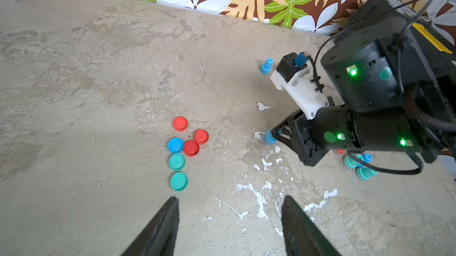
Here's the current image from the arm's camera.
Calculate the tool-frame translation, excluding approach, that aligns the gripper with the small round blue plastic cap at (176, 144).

left by 96 mm, down by 101 mm

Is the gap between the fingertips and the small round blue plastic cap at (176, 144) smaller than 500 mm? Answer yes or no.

yes

